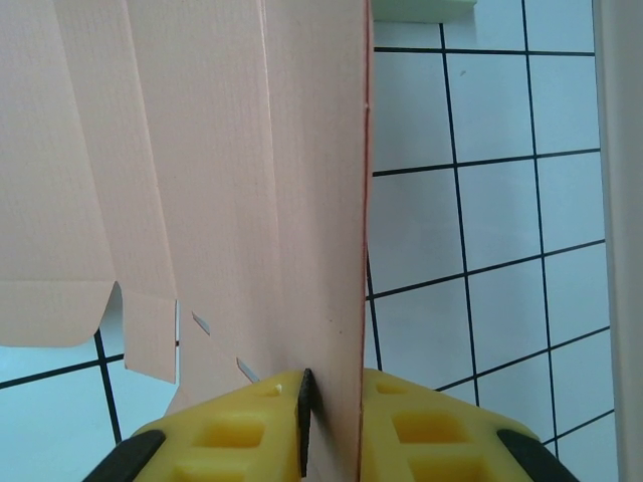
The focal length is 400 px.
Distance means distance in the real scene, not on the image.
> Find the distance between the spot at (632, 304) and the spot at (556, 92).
256 millimetres
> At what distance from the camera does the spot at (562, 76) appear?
399 millimetres
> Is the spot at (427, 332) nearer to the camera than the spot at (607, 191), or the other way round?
The spot at (427, 332)
